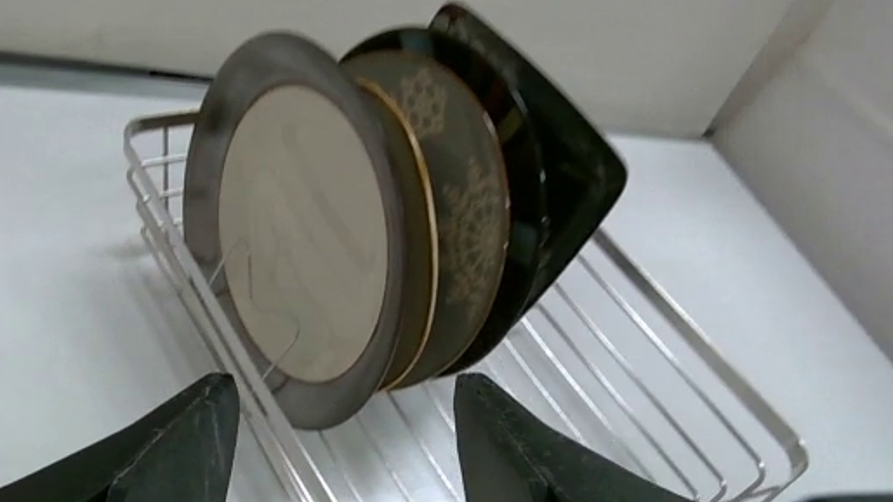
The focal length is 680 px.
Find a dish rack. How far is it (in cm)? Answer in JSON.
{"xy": [605, 360], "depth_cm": 58.5}
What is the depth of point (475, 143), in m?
0.363
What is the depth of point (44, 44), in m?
0.606
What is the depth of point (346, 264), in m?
0.354
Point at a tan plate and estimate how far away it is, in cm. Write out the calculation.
Location: (456, 134)
Endpoints: (413, 53), (464, 349)
Span in pixels = √((464 - 413)² + (349 - 53)²) = 300 px
True span ≈ 17.1 cm
Depth = focal length × true span / span in pixels = 680 × 17.1 / 300 = 38.8 cm
